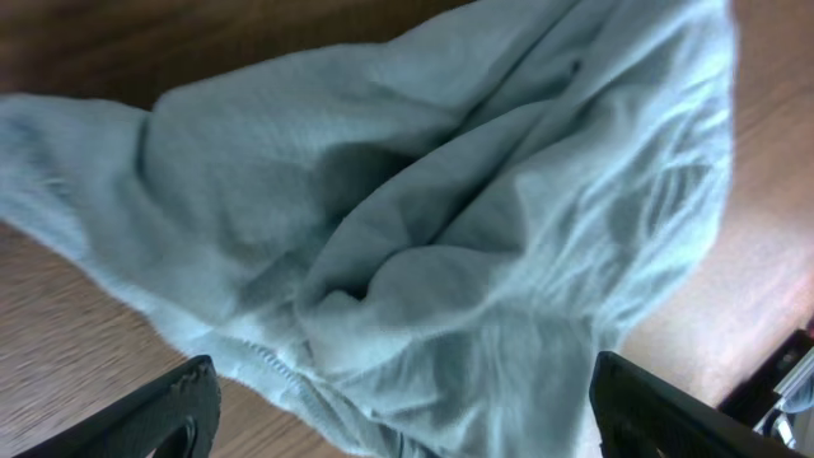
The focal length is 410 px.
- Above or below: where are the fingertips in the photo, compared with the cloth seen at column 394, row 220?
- below
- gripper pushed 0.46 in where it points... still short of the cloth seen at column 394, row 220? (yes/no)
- yes
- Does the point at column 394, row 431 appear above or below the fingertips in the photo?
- below
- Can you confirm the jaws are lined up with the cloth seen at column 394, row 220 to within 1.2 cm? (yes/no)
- no
